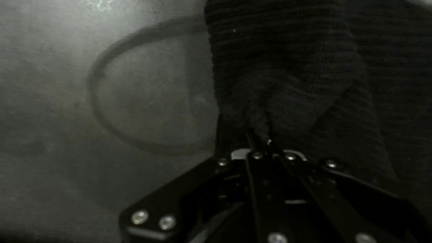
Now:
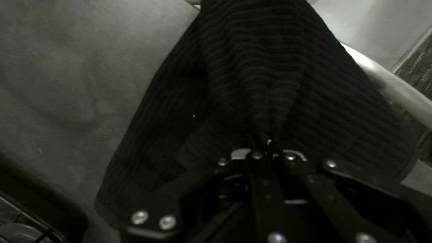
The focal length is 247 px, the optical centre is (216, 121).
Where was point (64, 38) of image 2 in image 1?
[135, 102]
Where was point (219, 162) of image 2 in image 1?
on the gripper
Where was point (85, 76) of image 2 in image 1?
[172, 133]
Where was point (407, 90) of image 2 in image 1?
out of view
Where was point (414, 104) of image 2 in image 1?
out of view
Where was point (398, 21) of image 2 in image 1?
out of view
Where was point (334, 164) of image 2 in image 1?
on the gripper
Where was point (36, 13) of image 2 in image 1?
[94, 87]
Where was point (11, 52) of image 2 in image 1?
[77, 140]
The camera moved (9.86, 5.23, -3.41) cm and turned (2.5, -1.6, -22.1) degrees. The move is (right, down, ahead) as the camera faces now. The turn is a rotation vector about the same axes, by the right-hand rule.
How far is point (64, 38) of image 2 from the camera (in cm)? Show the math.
Match in image 1: (135, 102)
Lens distortion: small
With the camera's turn undone = (135, 102) rotated by (-2.5, 1.6, 22.1) degrees = (154, 85)
Shift in x = 154 - 64 = 90 px
Pixels from centre = 154 - 216 = -62 px
Depth = (focal length * move right - pixels from centre * move ahead) / shift = (247 * 9.86 - (-62) * (-3.41)) / 90 = (2435.42 - 211.42) / 90 = 2224 / 90 = 24.7 cm
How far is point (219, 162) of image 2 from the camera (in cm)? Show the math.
Match in image 1: it moves with the camera, so can't triangulate
Depth ~ 11.9 cm
